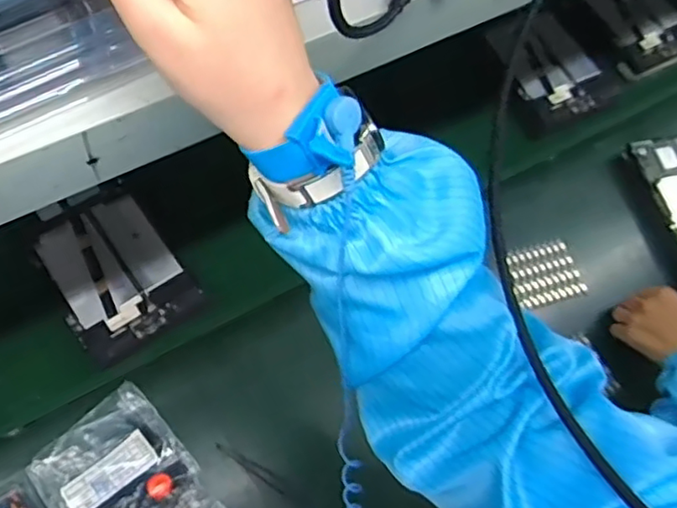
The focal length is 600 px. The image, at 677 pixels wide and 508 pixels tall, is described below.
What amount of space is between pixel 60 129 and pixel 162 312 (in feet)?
1.432

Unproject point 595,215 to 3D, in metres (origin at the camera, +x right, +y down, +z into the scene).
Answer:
(0.335, -0.050, 0.852)

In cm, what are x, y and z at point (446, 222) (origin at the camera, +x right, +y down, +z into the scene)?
(4.8, -1.4, 28.6)

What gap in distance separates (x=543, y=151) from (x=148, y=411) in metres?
0.628

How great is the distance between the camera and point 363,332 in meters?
0.301

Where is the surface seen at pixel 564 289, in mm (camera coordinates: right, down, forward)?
(280, 45, 804)

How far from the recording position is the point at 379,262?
10.54 inches

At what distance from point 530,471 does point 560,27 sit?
0.827 metres

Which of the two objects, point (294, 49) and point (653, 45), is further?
point (653, 45)

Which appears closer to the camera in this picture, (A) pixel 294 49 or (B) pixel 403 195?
(A) pixel 294 49

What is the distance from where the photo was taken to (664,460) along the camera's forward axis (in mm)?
267

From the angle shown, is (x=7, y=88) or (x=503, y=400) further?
(x=503, y=400)

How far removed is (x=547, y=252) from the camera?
2.676 ft

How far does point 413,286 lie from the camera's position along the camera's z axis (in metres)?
0.290

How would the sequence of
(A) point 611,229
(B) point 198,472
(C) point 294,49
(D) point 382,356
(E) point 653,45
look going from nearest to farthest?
(C) point 294,49
(D) point 382,356
(B) point 198,472
(A) point 611,229
(E) point 653,45

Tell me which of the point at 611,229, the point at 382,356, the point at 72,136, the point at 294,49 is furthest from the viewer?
the point at 611,229

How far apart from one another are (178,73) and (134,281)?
51.5cm

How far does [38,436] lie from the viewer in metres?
0.640

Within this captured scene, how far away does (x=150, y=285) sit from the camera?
692 millimetres

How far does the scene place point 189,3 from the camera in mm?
208

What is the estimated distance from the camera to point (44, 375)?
2.208 ft

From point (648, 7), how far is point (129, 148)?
3.077ft

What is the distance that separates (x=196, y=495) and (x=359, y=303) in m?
0.425
